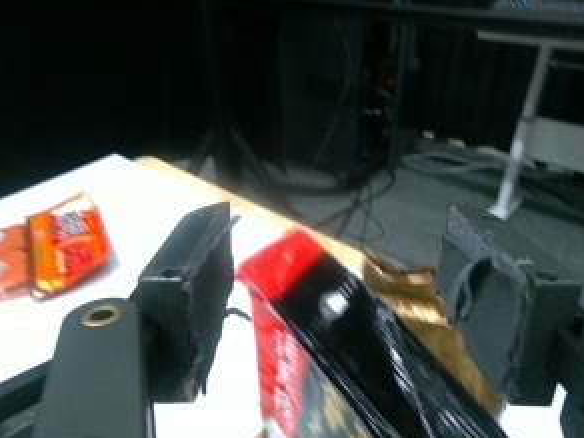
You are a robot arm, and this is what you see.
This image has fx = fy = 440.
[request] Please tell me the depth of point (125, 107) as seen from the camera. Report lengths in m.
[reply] 1.47
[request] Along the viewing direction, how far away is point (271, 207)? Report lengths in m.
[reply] 1.78
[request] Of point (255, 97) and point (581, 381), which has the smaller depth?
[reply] point (581, 381)
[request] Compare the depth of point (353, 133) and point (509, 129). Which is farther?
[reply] point (509, 129)
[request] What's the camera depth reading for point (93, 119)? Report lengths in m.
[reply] 1.40
